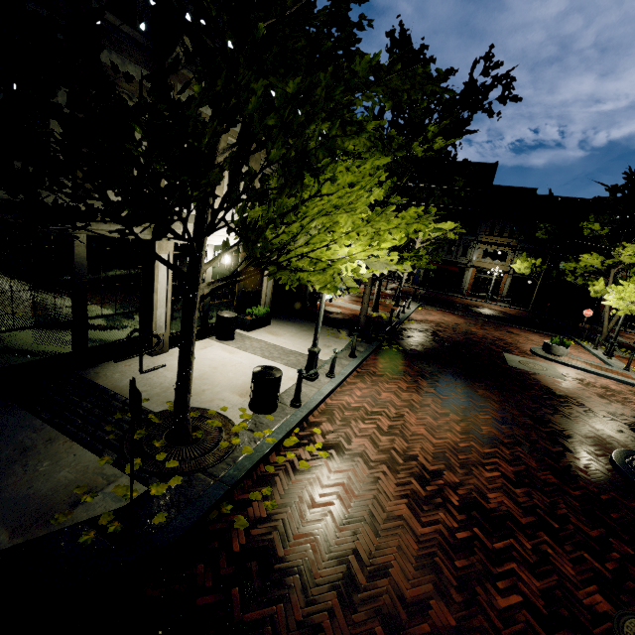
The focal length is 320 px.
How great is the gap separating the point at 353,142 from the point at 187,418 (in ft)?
16.2

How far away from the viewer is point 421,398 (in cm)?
881

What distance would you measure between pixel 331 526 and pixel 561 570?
3.18 metres

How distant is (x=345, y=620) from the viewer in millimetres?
3361

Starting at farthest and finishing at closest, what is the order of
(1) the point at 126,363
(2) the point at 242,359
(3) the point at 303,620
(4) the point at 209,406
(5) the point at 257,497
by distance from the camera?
1. (2) the point at 242,359
2. (1) the point at 126,363
3. (4) the point at 209,406
4. (5) the point at 257,497
5. (3) the point at 303,620

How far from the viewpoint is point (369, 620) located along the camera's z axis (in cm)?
340

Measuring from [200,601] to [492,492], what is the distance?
193 inches

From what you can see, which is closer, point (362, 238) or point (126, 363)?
point (362, 238)

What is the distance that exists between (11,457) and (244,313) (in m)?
7.85

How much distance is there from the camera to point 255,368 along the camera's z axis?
6.53 metres

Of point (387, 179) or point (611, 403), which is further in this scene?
point (387, 179)

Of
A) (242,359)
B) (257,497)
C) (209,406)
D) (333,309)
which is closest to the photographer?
(257,497)

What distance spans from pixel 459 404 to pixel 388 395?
81.1 inches

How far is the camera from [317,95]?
2.48 m

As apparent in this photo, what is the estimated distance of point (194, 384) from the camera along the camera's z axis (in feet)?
24.0

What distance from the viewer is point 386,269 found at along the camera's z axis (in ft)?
15.3

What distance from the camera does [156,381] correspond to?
7.16m

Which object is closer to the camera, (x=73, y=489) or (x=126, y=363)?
(x=73, y=489)

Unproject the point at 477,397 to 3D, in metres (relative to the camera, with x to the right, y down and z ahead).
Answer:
(4.79, 2.39, 9.50)

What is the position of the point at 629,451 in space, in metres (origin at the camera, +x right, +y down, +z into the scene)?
(7.34, 3.16, 7.46)

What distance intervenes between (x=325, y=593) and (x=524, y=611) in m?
2.37

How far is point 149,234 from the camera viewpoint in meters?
7.64

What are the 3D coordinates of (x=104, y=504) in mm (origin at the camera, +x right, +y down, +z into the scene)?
(-2713, 2384, 4047)
